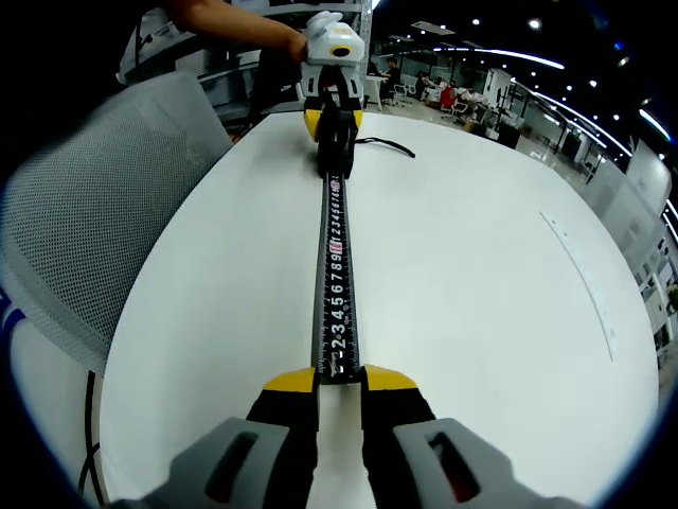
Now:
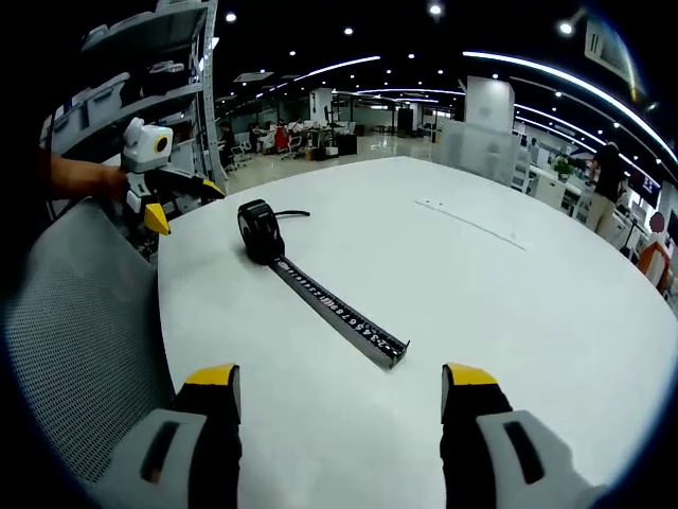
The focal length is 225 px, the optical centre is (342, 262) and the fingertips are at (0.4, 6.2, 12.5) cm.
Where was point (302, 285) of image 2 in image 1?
[330, 214]
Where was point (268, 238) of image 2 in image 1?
[335, 148]
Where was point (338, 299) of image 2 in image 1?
[349, 252]
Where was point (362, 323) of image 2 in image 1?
[344, 300]
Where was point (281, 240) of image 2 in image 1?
[351, 159]
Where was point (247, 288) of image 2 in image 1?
[283, 192]
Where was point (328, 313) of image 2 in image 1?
[323, 260]
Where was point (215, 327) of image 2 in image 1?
[224, 213]
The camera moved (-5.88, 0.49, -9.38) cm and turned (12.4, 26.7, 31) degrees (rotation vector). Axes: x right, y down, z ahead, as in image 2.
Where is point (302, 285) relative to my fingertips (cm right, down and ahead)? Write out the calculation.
In image 1: (330, 214)
Lens distortion: small
With the camera's turn undone = (330, 214) rotated by (-12.4, -26.7, -31) degrees = (206, 304)
Disparity in x = 206 - 302 = -96 px
Pixels from centre = 206 - 342 = -136 px
Depth = (focal length * move right - pixels from centre * move ahead) / disparity = (225 * (-5.88) - (-136) * (-9.38)) / (-96) = (-1323 - 1275.68) / (-96) = -2598.68 / (-96) = 27.1 cm
Right of the camera: about -4.9 cm
Down from the camera: about 2.9 cm
From the fingertips = (right, down, depth) - fingertips = (-4.9, 2.9, 27.1) - (0.4, 6.2, 12.5) = (-5.3, -3.3, 14.6) cm
Between the fingers? no
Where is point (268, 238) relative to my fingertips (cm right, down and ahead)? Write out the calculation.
In image 1: (335, 148)
Lens distortion: small
With the camera's turn undone = (335, 148) rotated by (-12.4, -26.7, -31) degrees = (175, 239)
Disparity in x = 175 - 268 = -93 px
Pixels from centre = 175 - 342 = -167 px
Depth = (focal length * move right - pixels from centre * move ahead) / disparity = (225 * (-5.88) - (-167) * (-9.38)) / (-93) = (-1323 - 1566.46) / (-93) = -2889.46 / (-93) = 31.1 cm
Right of the camera: about -10.7 cm
Down from the camera: about -3.5 cm
From the fingertips = (right, down, depth) - fingertips = (-10.7, -3.5, 31.1) - (0.4, 6.2, 12.5) = (-11.1, -9.7, 18.6) cm
Between the fingers? no
